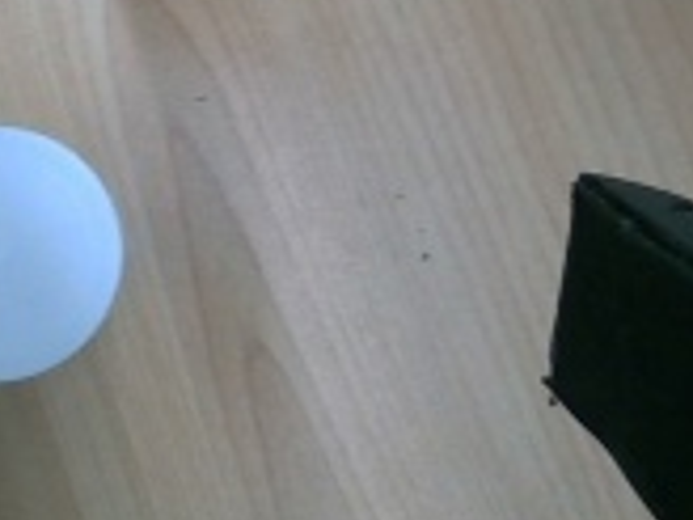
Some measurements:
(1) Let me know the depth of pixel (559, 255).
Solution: about 0.217 m
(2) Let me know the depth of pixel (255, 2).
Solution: about 0.199 m
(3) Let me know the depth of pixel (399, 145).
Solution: about 0.207 m
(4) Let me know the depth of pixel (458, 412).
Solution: about 0.211 m
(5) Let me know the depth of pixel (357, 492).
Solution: about 0.205 m
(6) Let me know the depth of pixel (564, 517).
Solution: about 0.217 m
